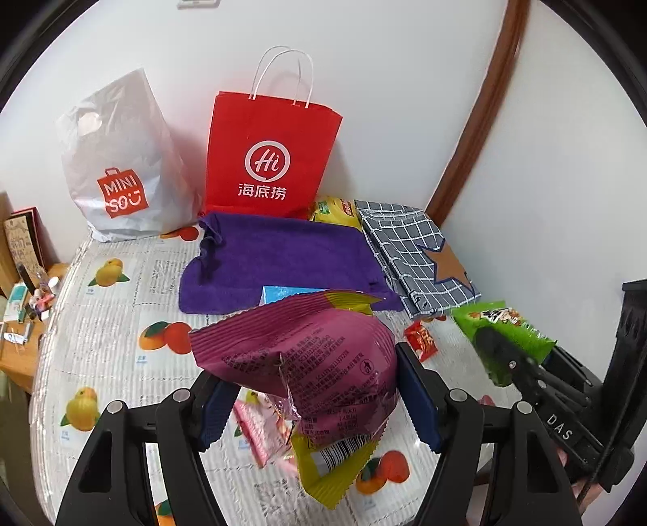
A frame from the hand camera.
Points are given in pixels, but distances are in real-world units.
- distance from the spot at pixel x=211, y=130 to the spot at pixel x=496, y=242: 74.8 cm.
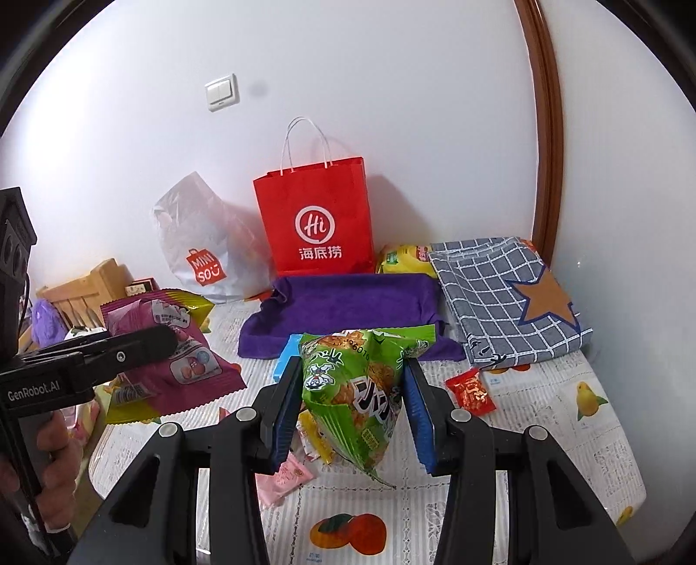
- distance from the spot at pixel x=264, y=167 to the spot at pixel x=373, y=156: 26.6 cm.
